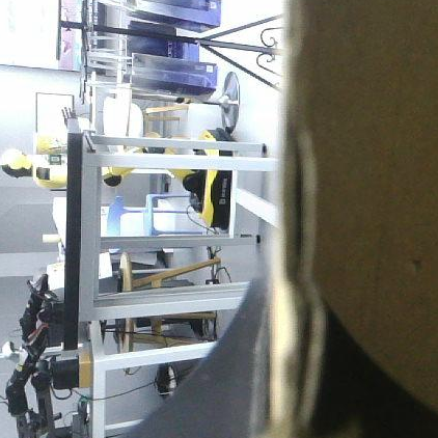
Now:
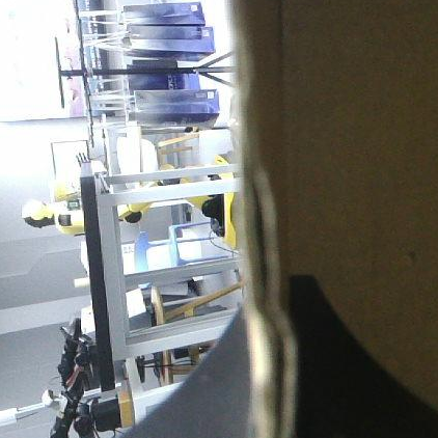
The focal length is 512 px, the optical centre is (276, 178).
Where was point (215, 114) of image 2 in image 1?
[211, 89]
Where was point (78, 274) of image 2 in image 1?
[47, 230]
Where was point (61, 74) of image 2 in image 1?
[61, 24]
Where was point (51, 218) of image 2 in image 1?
[29, 169]
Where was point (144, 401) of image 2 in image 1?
[104, 365]
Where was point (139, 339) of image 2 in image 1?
[106, 303]
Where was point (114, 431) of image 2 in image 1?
[71, 390]
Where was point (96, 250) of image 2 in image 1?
[75, 208]
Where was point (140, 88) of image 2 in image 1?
[139, 51]
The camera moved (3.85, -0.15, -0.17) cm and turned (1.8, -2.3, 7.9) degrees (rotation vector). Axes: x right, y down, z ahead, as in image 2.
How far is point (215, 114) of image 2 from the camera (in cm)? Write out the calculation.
Same point in image 1: (211, 89)
Lens distortion: small
Corrected for the turn = (211, 89) rotated by (-1.8, 2.3, -7.9) degrees = (222, 114)
Disparity in x = 222 - 215 = 7 px, too small to triangulate
Estimated depth: about 264.7 cm
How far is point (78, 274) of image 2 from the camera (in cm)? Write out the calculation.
Same point in image 1: (47, 230)
Lens distortion: small
Corrected for the turn = (47, 230) rotated by (-1.8, 2.3, -7.9) degrees = (80, 275)
Disparity in x = 80 - 78 = 2 px, too small to triangulate
Estimated depth: about 563.0 cm
